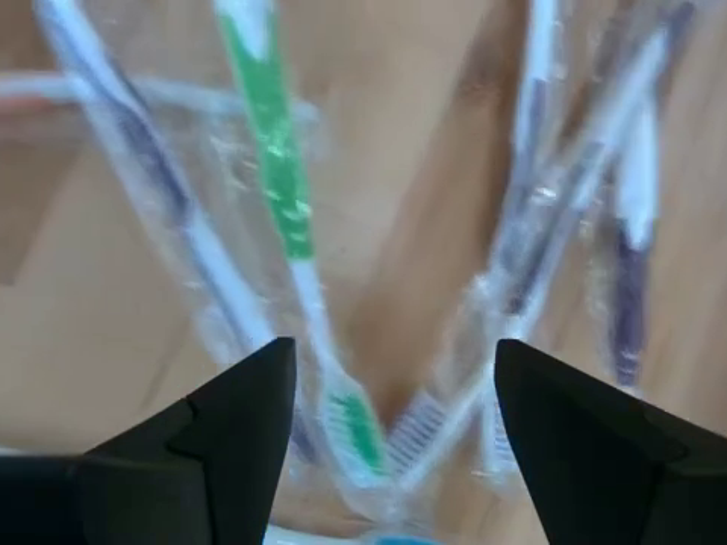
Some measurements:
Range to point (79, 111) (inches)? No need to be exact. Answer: 5in
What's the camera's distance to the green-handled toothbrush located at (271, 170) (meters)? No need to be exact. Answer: 0.14m
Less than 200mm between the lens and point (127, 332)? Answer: Yes
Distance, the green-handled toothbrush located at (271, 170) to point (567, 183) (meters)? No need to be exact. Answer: 0.09m
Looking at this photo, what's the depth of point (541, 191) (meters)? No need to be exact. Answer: 0.16m
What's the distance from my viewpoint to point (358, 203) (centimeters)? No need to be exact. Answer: 15cm
